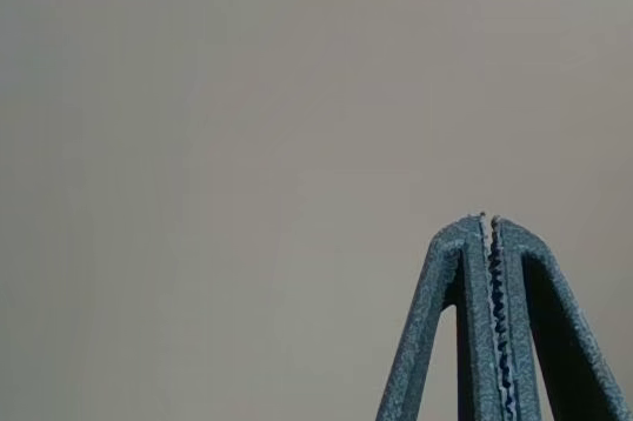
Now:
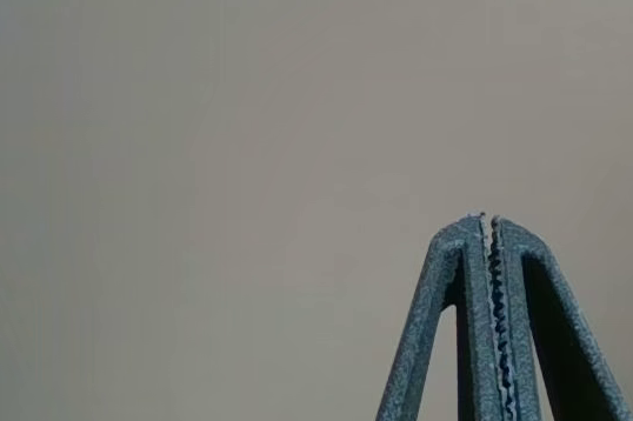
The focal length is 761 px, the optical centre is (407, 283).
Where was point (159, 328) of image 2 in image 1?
[157, 330]
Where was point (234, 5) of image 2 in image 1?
[233, 7]
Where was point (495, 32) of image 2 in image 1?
[494, 34]
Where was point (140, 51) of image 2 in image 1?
[138, 53]
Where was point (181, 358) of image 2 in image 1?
[180, 359]
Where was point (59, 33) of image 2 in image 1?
[57, 35]
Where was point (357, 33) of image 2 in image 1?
[355, 35]
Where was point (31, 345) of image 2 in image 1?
[29, 347]
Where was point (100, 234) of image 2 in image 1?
[98, 236]
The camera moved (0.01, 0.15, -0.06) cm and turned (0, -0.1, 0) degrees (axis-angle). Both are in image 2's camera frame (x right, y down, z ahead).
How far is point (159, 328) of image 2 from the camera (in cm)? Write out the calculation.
Same point in image 1: (157, 330)
Lens distortion: small
Corrected for the turn = (157, 330) rotated by (0, 0.1, 0) degrees = (158, 330)
Shift in y = 330 - 328 = 2 px, too small to triangulate
Depth ≈ 75.4 cm
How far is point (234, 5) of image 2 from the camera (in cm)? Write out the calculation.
Same point in image 1: (233, 7)
Lens distortion: small
Corrected for the turn = (233, 7) rotated by (0, 0.1, 0) degrees = (234, 7)
Shift in y = 7 - 5 = 2 px, too small to triangulate
Depth ≈ 58.6 cm
